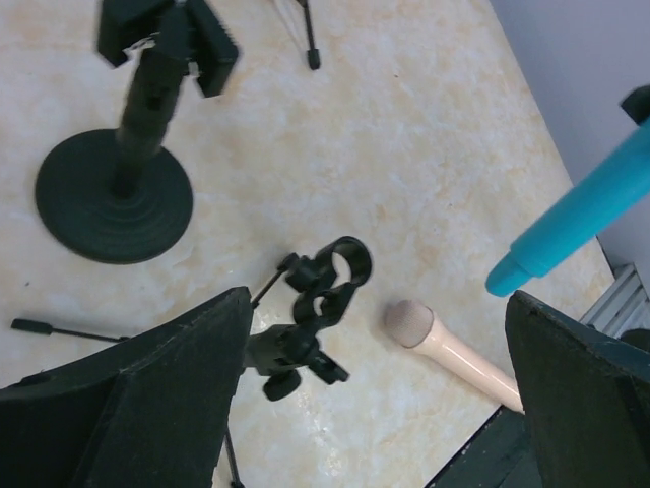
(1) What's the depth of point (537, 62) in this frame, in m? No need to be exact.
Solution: The depth is 0.76 metres.
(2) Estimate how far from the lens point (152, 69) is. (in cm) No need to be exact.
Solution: Around 18 centimetres.
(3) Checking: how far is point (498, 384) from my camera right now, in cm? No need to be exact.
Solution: About 49 centimetres from the camera.
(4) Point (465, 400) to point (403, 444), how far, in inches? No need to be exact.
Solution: Around 4 inches.
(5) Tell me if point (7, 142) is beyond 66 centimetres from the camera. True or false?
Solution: false
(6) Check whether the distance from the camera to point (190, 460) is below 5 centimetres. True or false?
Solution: false
